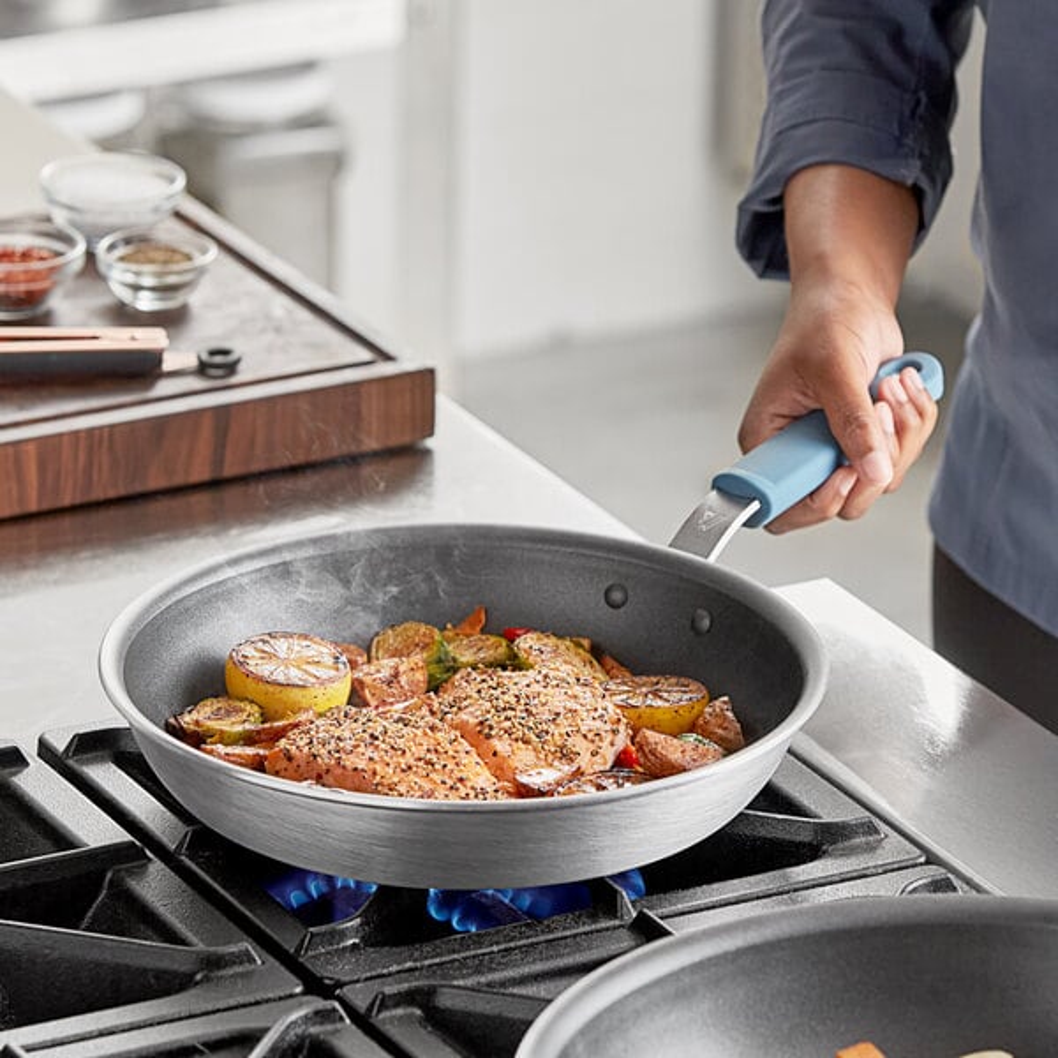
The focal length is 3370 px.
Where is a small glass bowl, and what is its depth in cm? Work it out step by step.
Position in the image: (111, 191)
Opposite edges: (44, 194), (186, 186)
Apparent size = sqrt((186 - 44)**2 + (194 - 186)**2) = 142 px
True size ~ 8.7 cm
Distance from the camera = focal length * true size / apparent size = 3370 * 8.7 / 142 = 206.5 cm
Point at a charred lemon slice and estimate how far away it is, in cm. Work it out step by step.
Position in the image: (288, 674)
Opposite edges: (224, 669), (351, 679)
Apparent size = sqrt((351 - 224)**2 + (679 - 669)**2) = 127 px
True size ~ 5.5 cm
Distance from the camera = focal length * true size / apparent size = 3370 * 5.5 / 127 = 145.9 cm
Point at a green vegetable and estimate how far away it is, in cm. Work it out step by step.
Position in the image: (556, 655)
Opposite edges: (514, 642), (603, 669)
Apparent size = sqrt((603 - 514)**2 + (669 - 642)**2) = 93 px
True size ~ 4.2 cm
Distance from the camera = focal length * true size / apparent size = 3370 * 4.2 / 93 = 152.2 cm
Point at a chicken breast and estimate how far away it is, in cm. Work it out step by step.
Position in the image: (385, 755)
Opposite edges: (277, 743), (506, 790)
Apparent size = sqrt((506 - 277)**2 + (790 - 743)**2) = 234 px
True size ~ 9.4 cm
Distance from the camera = focal length * true size / apparent size = 3370 * 9.4 / 234 = 135.4 cm
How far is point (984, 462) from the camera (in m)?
1.879
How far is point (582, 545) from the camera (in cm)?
151.6
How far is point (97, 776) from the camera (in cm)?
145.7
